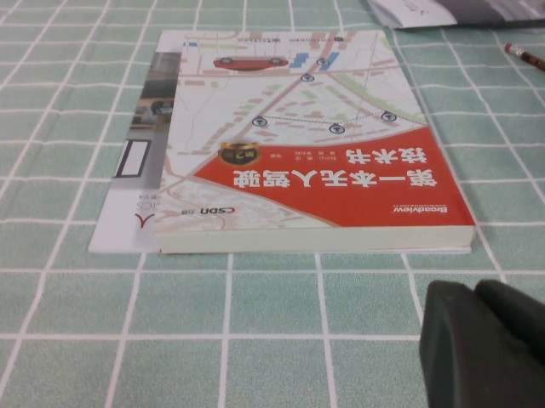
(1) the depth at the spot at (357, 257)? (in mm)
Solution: It's 296mm away.
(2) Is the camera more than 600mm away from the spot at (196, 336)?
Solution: no
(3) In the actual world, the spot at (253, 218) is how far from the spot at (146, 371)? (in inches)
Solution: About 3.9in apart.
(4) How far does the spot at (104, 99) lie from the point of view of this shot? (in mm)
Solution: 439mm.
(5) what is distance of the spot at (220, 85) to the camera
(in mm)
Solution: I'd say 418mm.
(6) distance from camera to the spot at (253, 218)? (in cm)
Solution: The spot at (253, 218) sits about 29.7cm away.
